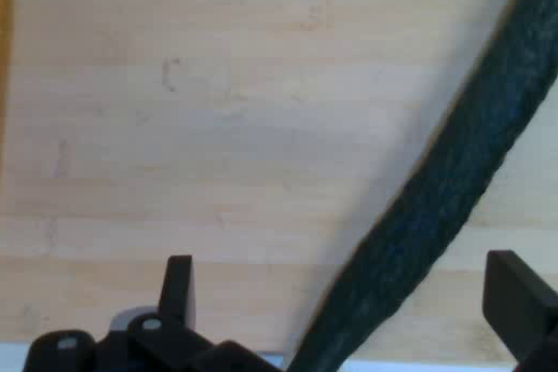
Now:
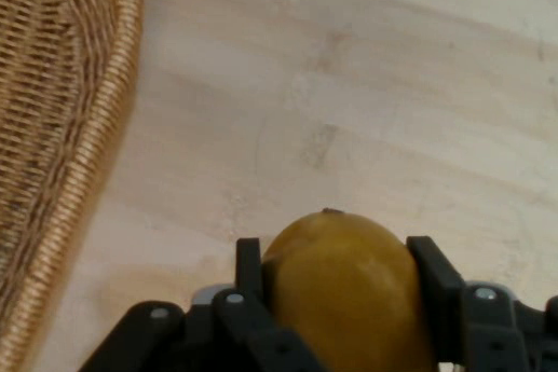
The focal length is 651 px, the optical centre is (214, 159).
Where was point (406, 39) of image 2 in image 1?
out of view
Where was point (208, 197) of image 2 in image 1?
[99, 39]
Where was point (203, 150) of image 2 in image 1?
[85, 10]
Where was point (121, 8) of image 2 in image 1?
out of view
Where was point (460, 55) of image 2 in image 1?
out of view
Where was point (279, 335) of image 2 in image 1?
on the gripper
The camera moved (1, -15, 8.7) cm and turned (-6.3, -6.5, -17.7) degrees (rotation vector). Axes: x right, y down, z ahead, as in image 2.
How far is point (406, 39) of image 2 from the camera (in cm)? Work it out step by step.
Match in image 1: out of view, so can't triangulate
Depth by eye ≈ 32.8 cm
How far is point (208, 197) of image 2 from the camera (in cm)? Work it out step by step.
Match in image 1: (99, 39)
Lens distortion: small
With the camera's turn undone = (99, 39) rotated by (6.3, 6.5, 17.7) degrees = (224, -53)
Shift in y = -53 - 197 = -250 px
Pixels from centre = -53 - 159 = -212 px
Depth = (focal length * move down - pixels from centre * move ahead) / shift = (651 * (-15) - (-212) * 8.7) / (-250) = (-9765 - (-1844.4)) / (-250) = -7920.6 / (-250) = 31.7 cm
